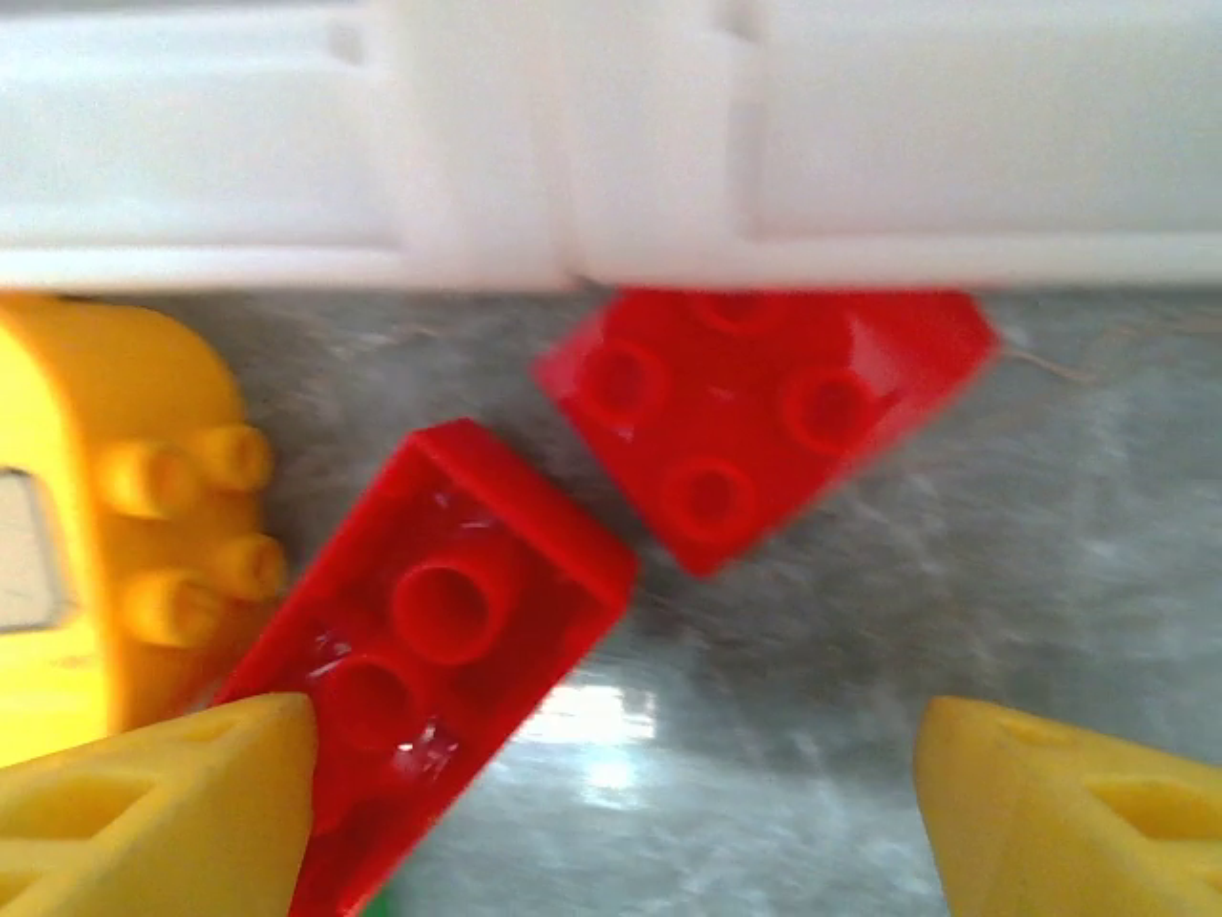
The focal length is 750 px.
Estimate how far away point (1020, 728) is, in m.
0.081
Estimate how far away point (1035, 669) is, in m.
0.102
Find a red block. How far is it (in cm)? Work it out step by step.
Position in the image: (464, 587)
Edge pixels: (295, 591), (490, 757)
Size in the image = √((490 - 295)² + (757 - 591)²) = 256 px
True size ≈ 3.1 cm
Distance from the camera = focal length × true size / size in the image = 750 × 3.1 / 256 = 9.1 cm
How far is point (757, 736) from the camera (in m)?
0.109
